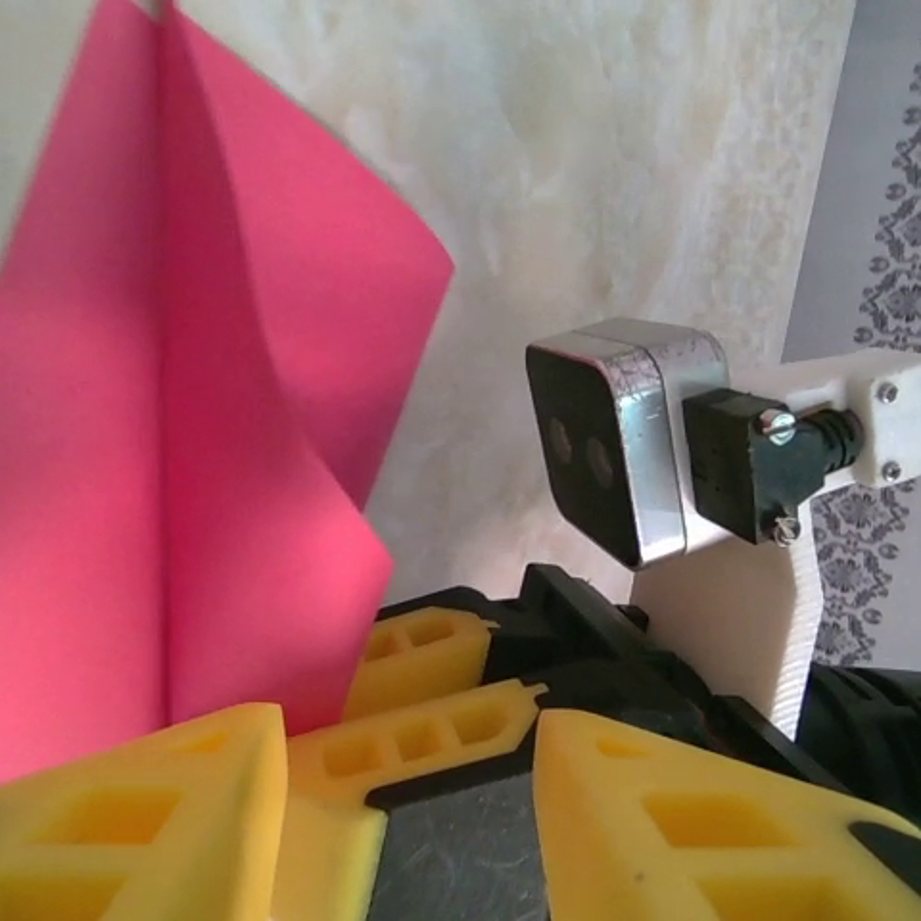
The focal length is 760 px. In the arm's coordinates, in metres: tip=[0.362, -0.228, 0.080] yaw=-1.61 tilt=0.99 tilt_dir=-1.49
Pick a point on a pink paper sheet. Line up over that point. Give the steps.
Pink paper sheet: pixel (139, 547)
Going straight down, the gripper lands at: (95, 594)
Offset right in the image ~ 0.010 m
Offset up in the image ~ 0.004 m
Image right, in the arm's axes = (cos(yaw), sin(yaw)) = (cos(-1.61), sin(-1.61)) = (-0.039, -0.999)
Image up, in the arm's axes = (-sin(yaw), cos(yaw)) = (0.999, -0.039)
Move = offset right * image right + offset up * image up = 0.010 * (-0.039, -0.999) + 0.004 * (0.999, -0.039) = (0.004, -0.010) m
Goal = tip + move = (0.362, -0.228) + (0.004, -0.010) = (0.366, -0.238) m
Distance to move = sqrt(0.004**2 + (-0.010)**2) = 0.011 m
Lined up to begin with (within 0.02 m)? 0.011 < 0.02, so yes
